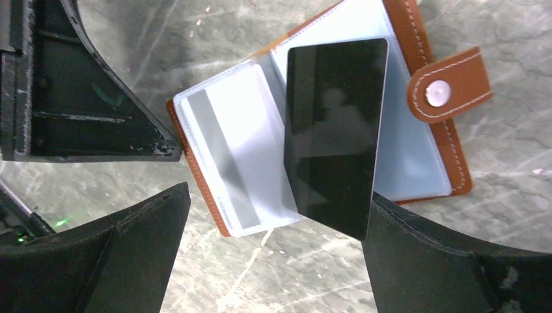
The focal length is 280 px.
- real length of the dark card @ (336, 71): 0.086 meters
- the dark card @ (336, 71) camera depth: 0.123 meters
